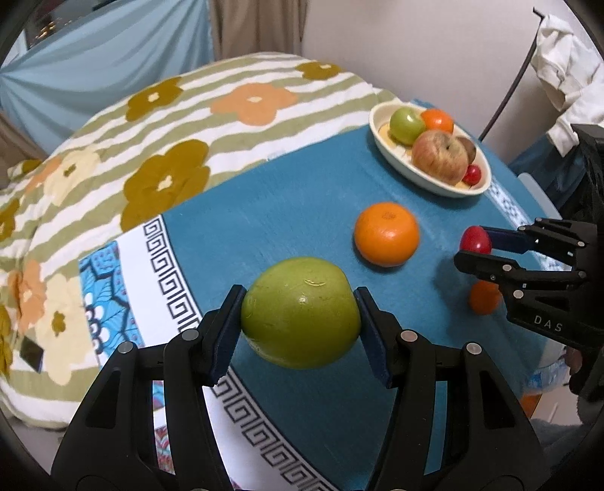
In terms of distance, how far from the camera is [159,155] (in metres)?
0.52

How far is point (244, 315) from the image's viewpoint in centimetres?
9.4

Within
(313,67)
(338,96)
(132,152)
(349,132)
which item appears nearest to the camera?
(349,132)

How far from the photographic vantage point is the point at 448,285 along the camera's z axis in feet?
0.64

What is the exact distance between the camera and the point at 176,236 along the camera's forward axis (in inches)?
8.23

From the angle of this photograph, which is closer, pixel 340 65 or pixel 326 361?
pixel 326 361

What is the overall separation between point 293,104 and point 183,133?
1.178 ft

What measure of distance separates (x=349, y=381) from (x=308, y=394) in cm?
3.3

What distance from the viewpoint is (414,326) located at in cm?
17.4

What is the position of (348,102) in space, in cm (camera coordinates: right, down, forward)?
(16.0, -43.2, 68.5)

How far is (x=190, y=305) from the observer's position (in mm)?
174

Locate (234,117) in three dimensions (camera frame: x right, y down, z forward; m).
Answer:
(-0.198, -0.341, 0.617)

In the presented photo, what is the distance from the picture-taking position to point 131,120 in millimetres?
633

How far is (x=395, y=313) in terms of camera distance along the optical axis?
18.0cm

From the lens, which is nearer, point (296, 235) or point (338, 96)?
point (296, 235)

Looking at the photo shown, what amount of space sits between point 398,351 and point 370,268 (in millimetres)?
137

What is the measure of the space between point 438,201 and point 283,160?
0.654ft
